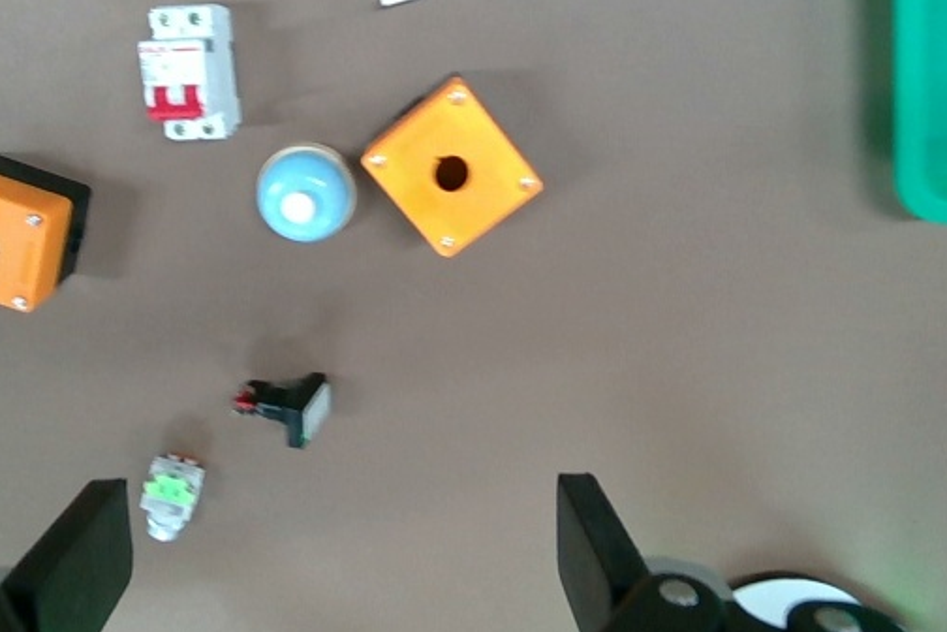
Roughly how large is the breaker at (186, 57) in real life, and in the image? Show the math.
Actual size ≈ 7.7 cm
Opposite edges: (181, 6), (196, 139)
Apparent size = √((196 - 181)² + (139 - 6)²) = 134 px
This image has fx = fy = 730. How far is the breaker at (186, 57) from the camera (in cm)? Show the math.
Distance from the camera = focal length × actual size / apparent size = 730 × 7.7 / 134 = 41.9 cm
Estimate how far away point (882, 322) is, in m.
0.499
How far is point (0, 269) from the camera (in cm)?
45.4
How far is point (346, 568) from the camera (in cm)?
59.8
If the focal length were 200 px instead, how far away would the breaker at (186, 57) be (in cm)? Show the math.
Distance from the camera = focal length × actual size / apparent size = 200 × 7.7 / 134 = 11.5 cm
